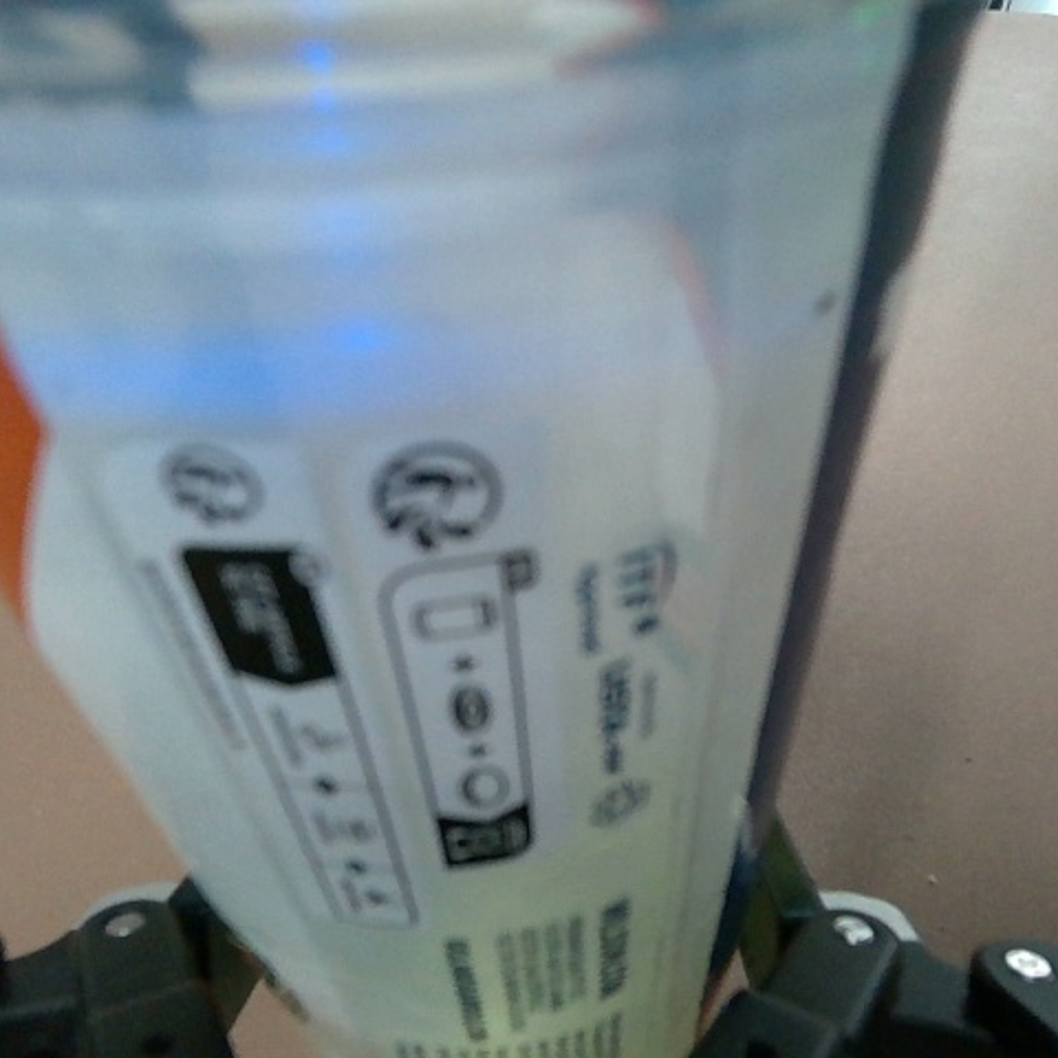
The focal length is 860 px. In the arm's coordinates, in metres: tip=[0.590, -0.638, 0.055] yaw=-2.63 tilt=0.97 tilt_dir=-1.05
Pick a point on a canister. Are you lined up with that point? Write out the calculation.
Canister: pixel (450, 554)
Going straight down, the gripper lands at: (532, 976)
Offset right in the picture: about 0.006 m (as if seen from straight overhead; perspective puts the point's pixel left of the landing spot)
Offset up in the picture: about -0.042 m (as if seen from straight overhead; perspective puts the point's pixel above the landing spot)
Picture right, in the arm's axes = (cos(yaw), sin(yaw)) = (cos(-2.63), sin(-2.63)) = (-0.872, -0.490)
Picture up, in the arm's axes = (-sin(yaw), cos(yaw)) = (0.490, -0.872)
Move = offset right * picture right + offset up * picture up = 0.006 * (-0.872, -0.490) + (-0.042) * (0.490, -0.872) = (-0.026, 0.034) m
Goal = tip + move = (0.590, -0.638) + (-0.026, 0.034) = (0.564, -0.604) m
Distance to move = sqrt((-0.026)^2 + 0.034^2) = 0.043 m
Lined up (within 0.02 m)? 0.043 >= 0.02, so no
